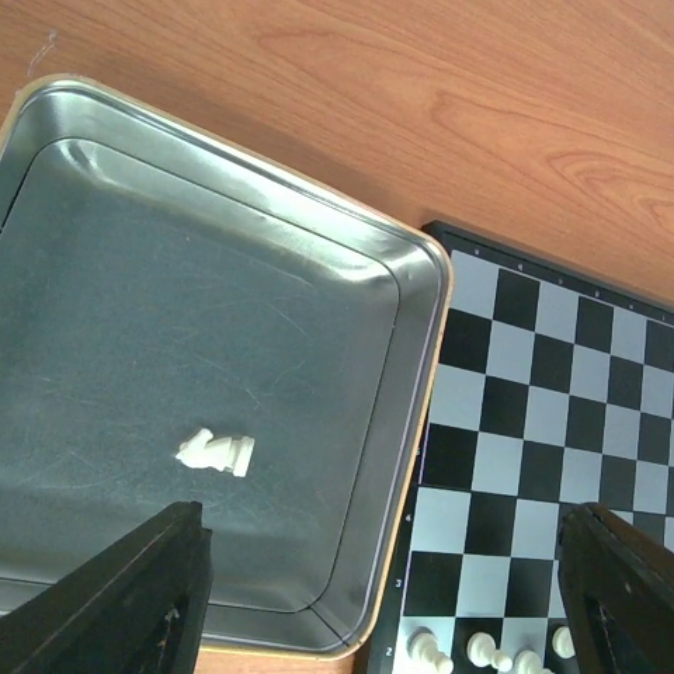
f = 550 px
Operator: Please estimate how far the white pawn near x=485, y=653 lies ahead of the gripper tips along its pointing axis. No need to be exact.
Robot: Around 114 mm
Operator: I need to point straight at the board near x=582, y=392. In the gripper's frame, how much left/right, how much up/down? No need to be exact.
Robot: Right 121 mm, down 100 mm
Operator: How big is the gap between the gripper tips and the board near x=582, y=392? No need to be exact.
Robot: Around 272 mm
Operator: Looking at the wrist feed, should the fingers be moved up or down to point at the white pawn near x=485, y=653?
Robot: Down
